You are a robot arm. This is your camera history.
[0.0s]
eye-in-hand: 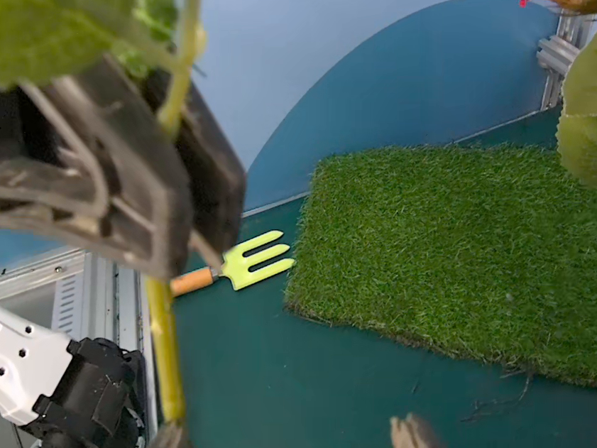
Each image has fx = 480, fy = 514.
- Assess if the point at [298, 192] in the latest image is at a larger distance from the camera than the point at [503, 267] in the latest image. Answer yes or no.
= Yes.
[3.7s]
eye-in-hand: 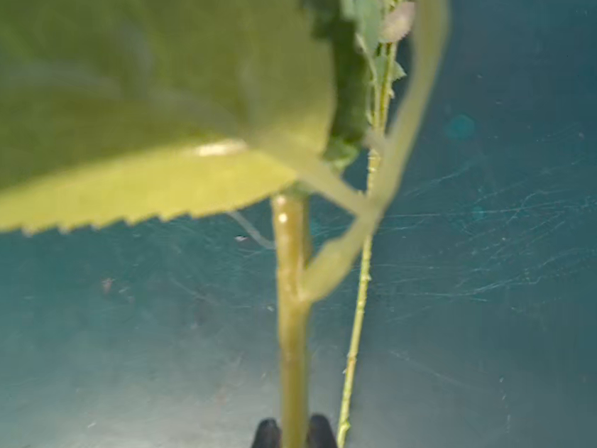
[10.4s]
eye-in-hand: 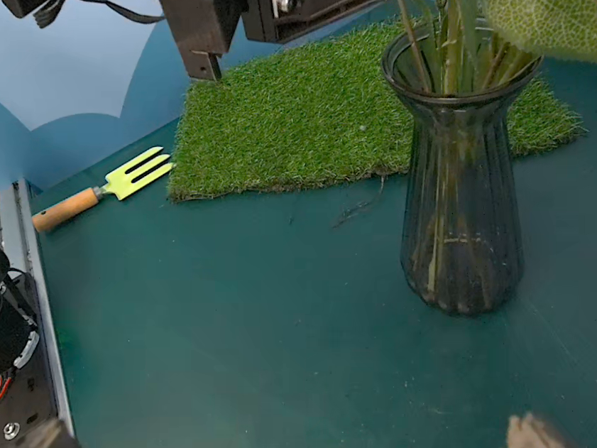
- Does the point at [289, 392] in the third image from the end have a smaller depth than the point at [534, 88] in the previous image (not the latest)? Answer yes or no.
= No.
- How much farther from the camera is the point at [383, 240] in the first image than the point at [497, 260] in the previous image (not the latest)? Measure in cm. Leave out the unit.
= 36.5
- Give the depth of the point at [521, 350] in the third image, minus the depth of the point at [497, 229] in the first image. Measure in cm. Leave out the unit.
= -25.3
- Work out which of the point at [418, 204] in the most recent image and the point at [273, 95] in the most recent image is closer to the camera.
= point at [418, 204] in the most recent image
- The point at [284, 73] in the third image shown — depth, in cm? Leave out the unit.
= 78.3
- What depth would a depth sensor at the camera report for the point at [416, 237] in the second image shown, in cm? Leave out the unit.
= 31.3
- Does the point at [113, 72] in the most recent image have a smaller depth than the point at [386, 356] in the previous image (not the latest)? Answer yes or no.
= No.
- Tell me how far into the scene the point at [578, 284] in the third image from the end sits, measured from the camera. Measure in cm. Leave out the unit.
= 57.9
